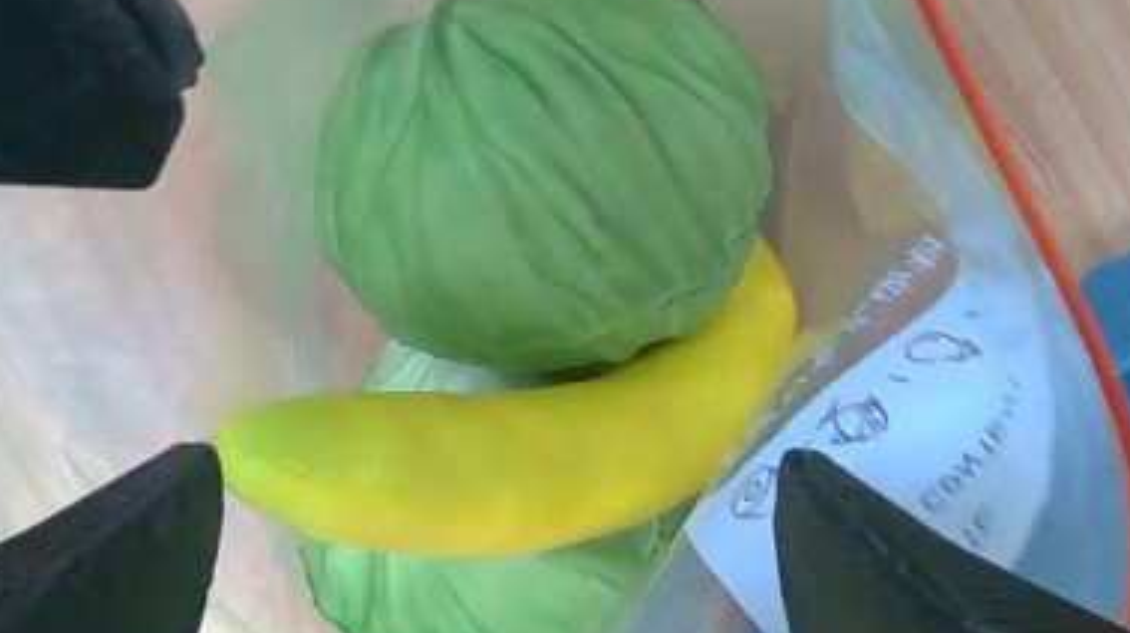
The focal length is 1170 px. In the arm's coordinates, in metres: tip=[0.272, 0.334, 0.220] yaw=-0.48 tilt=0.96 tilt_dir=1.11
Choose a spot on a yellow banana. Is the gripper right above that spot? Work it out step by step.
Yellow banana: at (527, 440)
Going straight down, the gripper lands at: (523, 464)
Error right in the picture ~ 0.001 m
Error up in the picture ~ 0.005 m
Picture right, in the arm's axes = (cos(yaw), sin(yaw)) = (cos(-0.48), sin(-0.48)) = (0.887, -0.462)
Picture up, in the arm's axes = (-sin(yaw), cos(yaw)) = (0.462, 0.887)
Move = error right * picture right + error up * picture up = 0.001 * (0.887, -0.462) + 0.005 * (0.462, 0.887) = (0.003, 0.004) m
New position = tip + move = (0.272, 0.334) + (0.003, 0.004) = (0.275, 0.338) m
Distance to move = sqrt(0.003**2 + 0.004**2) = 0.005 m
Lined up (within 0.02 m)? 0.005 < 0.02, so yes
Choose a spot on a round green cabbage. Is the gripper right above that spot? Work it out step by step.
Round green cabbage: at (539, 156)
Going straight down, the gripper lands at: (523, 464)
Error right in the picture ~ 0.004 m
Error up in the picture ~ 0.056 m
Picture right, in the arm's axes = (cos(yaw), sin(yaw)) = (cos(-0.48), sin(-0.48)) = (0.887, -0.462)
Picture up, in the arm's axes = (-sin(yaw), cos(yaw)) = (0.462, 0.887)
Move = error right * picture right + error up * picture up = 0.004 * (0.887, -0.462) + 0.056 * (0.462, 0.887) = (0.029, 0.048) m
New position = tip + move = (0.272, 0.334) + (0.029, 0.048) = (0.301, 0.382) m
Distance to move = sqrt(0.029**2 + 0.048**2) = 0.056 m
Lined up (within 0.02 m)? 0.056 >= 0.02, so no
